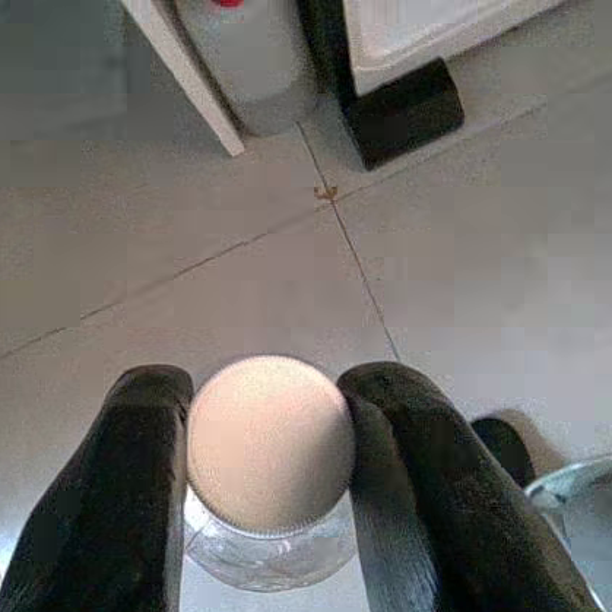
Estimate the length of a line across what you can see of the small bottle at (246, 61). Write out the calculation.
Real span ≈ 9.5 cm
Endpoints: (210, 71), (305, 45)
Apparent span = √((305 - 210)² + (71 - 45)²) = 98 px
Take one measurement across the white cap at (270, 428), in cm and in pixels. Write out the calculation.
Real span ≈ 2.6 cm
Endpoints: (270, 357), (270, 533)
Apparent span = 533 - 357 = 176 px
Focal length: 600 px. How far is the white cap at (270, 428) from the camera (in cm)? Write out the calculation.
Distance = focal length × real span / apparent span = 600 × 2.6 / 176 = 8.9 cm
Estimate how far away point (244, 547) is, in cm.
10.3
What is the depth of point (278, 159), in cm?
69.8
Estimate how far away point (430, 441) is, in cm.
7.1
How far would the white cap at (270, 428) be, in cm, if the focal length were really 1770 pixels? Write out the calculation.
Distance = focal length × real span / apparent span = 1770 × 2.6 / 176 = 26.1 cm
